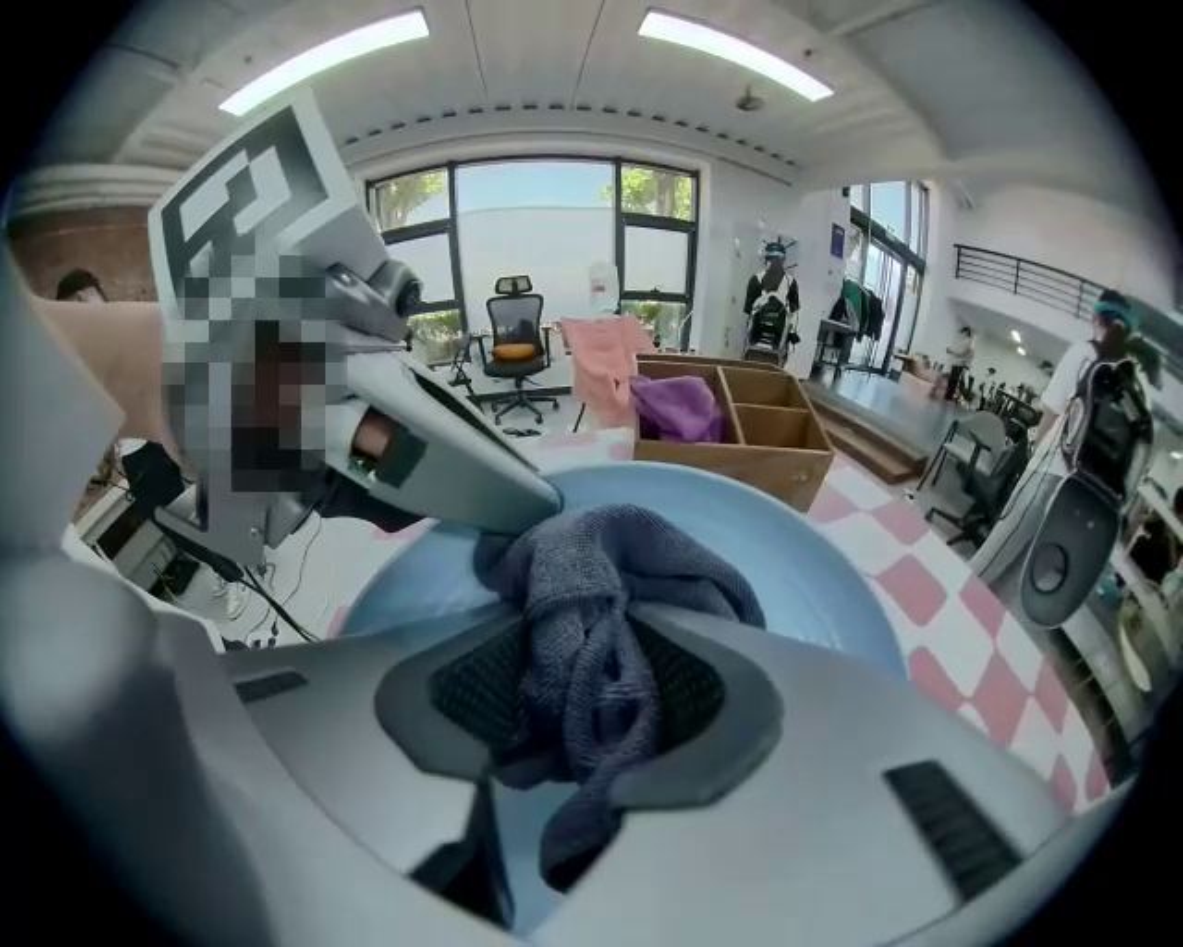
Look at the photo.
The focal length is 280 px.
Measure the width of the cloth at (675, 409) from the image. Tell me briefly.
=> Roughly 0.054 meters.
